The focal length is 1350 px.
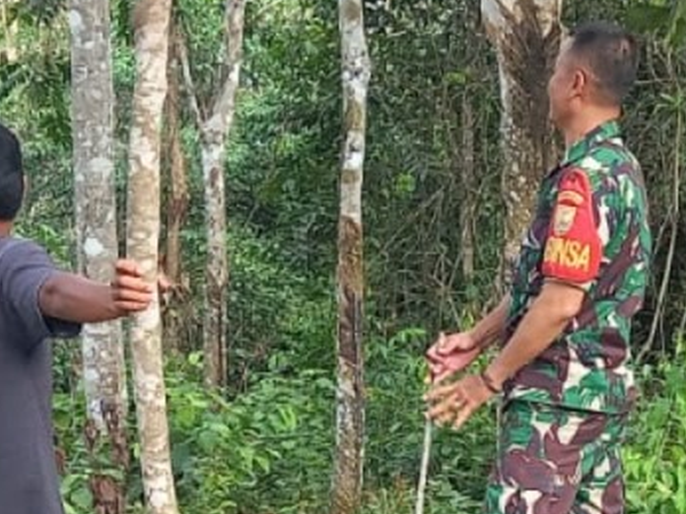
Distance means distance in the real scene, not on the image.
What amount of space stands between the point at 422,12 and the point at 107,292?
7.04 m

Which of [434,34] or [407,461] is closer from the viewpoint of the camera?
[407,461]

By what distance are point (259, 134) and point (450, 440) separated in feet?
18.5

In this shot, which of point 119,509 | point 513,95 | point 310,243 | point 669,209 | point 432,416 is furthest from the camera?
point 310,243

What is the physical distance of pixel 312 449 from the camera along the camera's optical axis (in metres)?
7.01

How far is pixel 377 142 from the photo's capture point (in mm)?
9680

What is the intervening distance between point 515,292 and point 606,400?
363mm

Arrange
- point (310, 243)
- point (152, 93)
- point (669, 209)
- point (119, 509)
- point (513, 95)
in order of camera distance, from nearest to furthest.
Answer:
point (152, 93) → point (119, 509) → point (513, 95) → point (669, 209) → point (310, 243)

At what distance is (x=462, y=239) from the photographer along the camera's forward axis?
8.97 metres

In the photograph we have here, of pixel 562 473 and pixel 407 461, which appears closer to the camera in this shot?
pixel 562 473

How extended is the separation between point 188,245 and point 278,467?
568 centimetres

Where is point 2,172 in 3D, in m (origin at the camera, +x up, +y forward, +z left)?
(0.17, 2.76, 0.69)

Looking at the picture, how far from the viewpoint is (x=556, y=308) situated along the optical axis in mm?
3222

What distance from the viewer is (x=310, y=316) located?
1084 cm

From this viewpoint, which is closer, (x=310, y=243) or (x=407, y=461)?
(x=407, y=461)

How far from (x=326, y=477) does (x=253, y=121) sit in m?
6.18

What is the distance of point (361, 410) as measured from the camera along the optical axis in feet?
19.9

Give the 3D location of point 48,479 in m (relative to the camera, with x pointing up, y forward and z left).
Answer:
(-0.46, 2.76, 0.61)

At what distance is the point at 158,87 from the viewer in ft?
8.29

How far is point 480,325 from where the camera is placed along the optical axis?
3.63 meters

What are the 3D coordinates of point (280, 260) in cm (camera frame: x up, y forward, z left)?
(-4, 1166, 54)

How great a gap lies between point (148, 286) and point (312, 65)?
27.1ft

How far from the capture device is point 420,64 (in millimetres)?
9288
